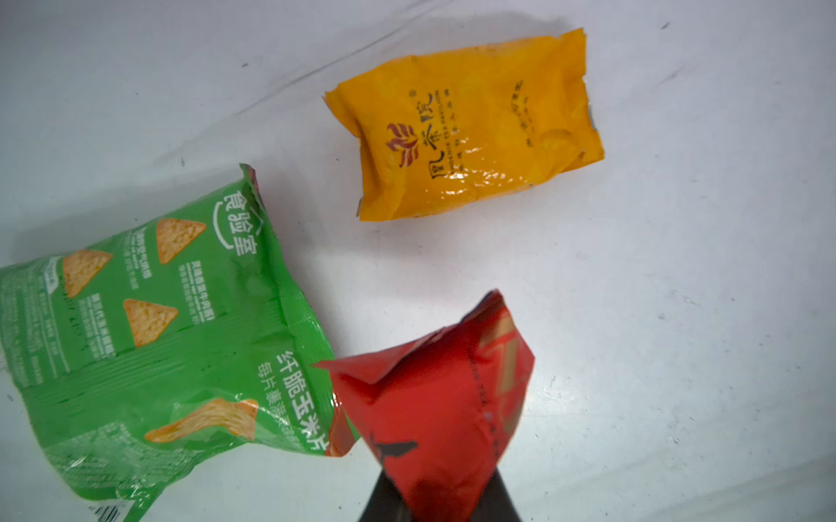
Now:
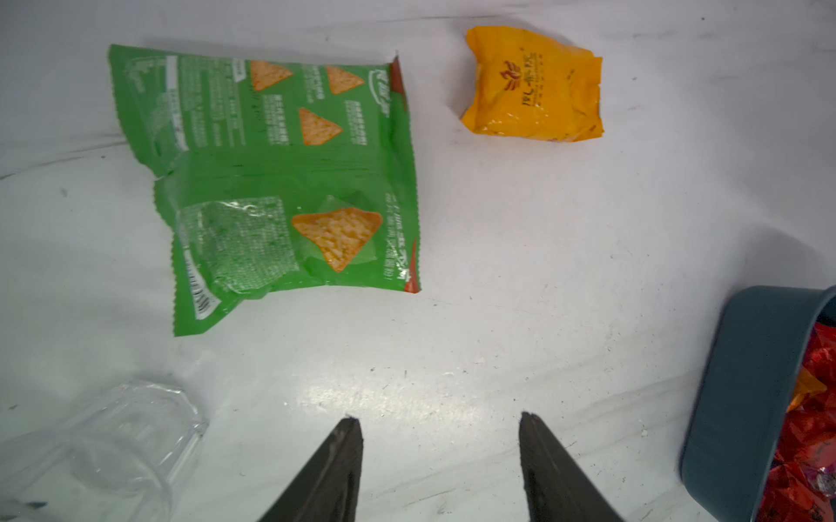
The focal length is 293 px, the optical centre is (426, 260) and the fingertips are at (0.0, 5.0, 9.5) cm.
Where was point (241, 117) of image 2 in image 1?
[59, 339]
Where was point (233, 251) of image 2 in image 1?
[117, 464]
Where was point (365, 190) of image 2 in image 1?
[219, 381]
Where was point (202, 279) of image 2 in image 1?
[95, 501]
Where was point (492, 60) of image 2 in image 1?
[370, 127]
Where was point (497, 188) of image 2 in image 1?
[452, 271]
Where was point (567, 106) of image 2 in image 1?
[518, 147]
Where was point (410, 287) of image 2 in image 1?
[332, 452]
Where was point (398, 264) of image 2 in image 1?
[306, 436]
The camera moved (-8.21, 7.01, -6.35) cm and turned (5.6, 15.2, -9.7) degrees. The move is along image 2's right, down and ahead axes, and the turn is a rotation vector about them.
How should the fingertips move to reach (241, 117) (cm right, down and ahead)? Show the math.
Match in image 1: (59, 339)
Lens distortion: small
Corrected for the turn = (59, 339) rotated by (-5.6, -15.2, 9.7) degrees = (-292, 314)
Disparity in x = -292 - 241 = -533 px
Pixels from centre = -292 - 426 = -718 px
Depth = (focal length · move right - pixels from centre · move ahead) / disparity = (293 · (-8.21) - (-718) · (-6.35)) / (-533) = (-2405.53 - 4559.3) / (-533) = -6964.83 / (-533) = 13.1 cm
Right of the camera ≈ -8.3 cm
Down from the camera ≈ -6.0 cm
Offset = (right, down, depth) - fingertips = (-8.3, -6.0, 13.1) - (0.0, 5.0, 9.5) = (-8.3, -11.0, 3.6) cm
Between the fingers? no
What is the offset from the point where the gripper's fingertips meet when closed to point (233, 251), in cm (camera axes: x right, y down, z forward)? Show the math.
Match in image 1: (117, 464)
Lens distortion: small
Corrected for the turn = (117, 464) rotated by (-5.6, -15.2, 9.7) degrees = (-234, 532)
Disparity in x = -234 - 233 = -467 px
Pixels from centre = -234 - 426 = -660 px
Depth = (focal length · move right - pixels from centre · move ahead) / disparity = (293 · (-8.21) - (-660) · (-6.35)) / (-467) = (-2405.53 - 4191) / (-467) = -6596.53 / (-467) = 14.1 cm
Right of the camera = (x - centre x) · depth / focal length = (233 - 426) · 14.1 / 293 = -9.3 cm
Down from the camera = (y - centre y) · depth / focal length = (251 - 260) · 14.1 / 293 = -0.4 cm
Offset = (right, down, depth) - fingertips = (-9.3, -0.4, 14.1) - (0.0, 5.0, 9.5) = (-9.3, -5.4, 4.6) cm
Between the fingers? no
